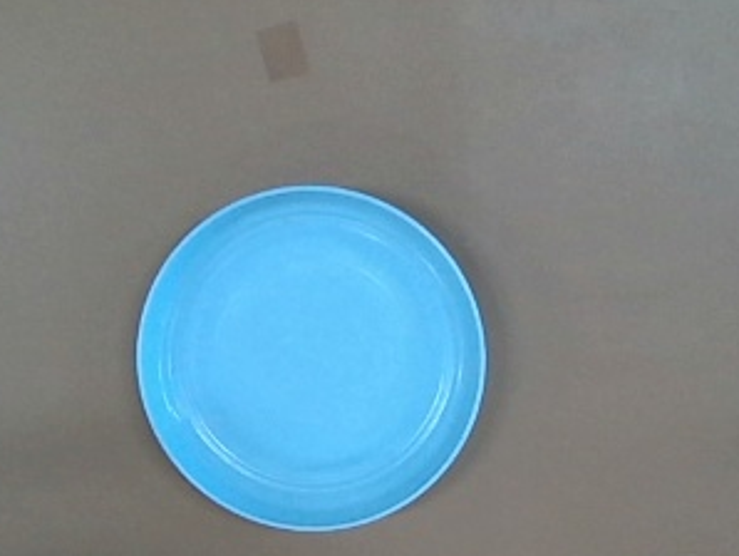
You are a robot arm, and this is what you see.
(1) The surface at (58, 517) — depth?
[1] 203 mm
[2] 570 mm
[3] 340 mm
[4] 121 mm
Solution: [2]
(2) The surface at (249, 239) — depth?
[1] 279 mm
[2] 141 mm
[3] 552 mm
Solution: [3]
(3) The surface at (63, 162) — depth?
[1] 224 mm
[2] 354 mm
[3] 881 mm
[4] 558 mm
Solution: [4]
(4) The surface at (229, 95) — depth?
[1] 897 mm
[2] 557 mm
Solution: [2]
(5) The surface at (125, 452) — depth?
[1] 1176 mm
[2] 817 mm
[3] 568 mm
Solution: [3]
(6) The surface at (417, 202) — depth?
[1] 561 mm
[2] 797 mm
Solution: [1]
